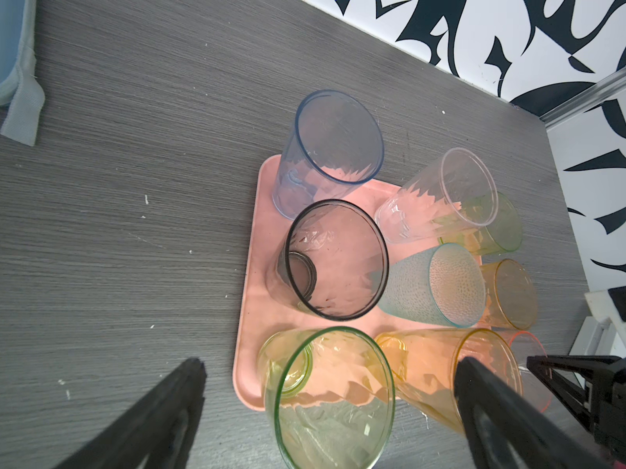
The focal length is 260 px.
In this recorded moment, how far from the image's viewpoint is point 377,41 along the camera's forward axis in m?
0.485

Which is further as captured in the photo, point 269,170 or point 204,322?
point 269,170

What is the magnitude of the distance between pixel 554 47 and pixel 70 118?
0.857 metres

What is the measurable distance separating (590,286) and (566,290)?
16.7 cm

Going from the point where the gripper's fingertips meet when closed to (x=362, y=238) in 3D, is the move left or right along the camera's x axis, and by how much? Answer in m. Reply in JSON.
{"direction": "right", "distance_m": 0.038}

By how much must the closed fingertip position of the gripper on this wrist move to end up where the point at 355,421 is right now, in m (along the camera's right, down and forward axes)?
(0.027, 0.081, 0.100)

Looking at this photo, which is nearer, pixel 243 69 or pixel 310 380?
pixel 310 380

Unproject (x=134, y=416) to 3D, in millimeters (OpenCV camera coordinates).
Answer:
(-44, 42, 70)

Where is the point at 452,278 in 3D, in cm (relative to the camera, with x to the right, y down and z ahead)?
(14.2, 4.2, 26.0)

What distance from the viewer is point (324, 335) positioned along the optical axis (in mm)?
180

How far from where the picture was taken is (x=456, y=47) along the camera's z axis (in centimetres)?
53.7

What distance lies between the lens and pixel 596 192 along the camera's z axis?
1.992 ft

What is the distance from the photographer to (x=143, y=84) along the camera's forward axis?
30.9cm

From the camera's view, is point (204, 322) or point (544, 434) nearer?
point (544, 434)

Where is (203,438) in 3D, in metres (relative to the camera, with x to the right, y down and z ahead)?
(-0.101, 0.176, 0.257)

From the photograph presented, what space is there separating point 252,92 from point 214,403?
0.349 m

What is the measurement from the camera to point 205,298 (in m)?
0.283

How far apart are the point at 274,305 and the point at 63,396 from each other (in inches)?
7.18

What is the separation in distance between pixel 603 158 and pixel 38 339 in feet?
3.423

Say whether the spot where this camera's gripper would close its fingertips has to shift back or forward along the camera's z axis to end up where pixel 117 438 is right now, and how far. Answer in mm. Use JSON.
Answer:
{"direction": "back", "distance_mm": 31}

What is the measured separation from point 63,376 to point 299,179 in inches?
9.76

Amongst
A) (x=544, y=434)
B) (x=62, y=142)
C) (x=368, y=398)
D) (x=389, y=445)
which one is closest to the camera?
(x=544, y=434)

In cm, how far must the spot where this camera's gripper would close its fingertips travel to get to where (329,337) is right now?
9.4

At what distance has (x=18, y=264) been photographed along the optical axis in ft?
0.784

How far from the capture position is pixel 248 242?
31.2 centimetres

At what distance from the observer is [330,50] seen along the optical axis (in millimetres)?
433

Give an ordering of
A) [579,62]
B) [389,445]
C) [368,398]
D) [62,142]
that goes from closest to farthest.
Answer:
[368,398] < [62,142] < [389,445] < [579,62]
